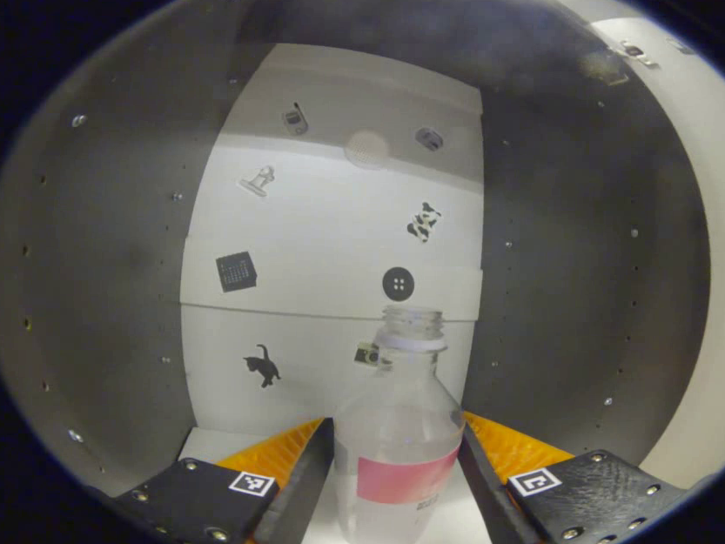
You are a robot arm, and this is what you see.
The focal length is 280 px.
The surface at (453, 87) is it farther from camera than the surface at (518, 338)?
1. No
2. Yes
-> 2
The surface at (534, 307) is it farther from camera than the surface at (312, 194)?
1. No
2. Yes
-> 1
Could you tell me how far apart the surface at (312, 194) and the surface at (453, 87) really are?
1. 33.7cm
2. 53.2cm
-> 1
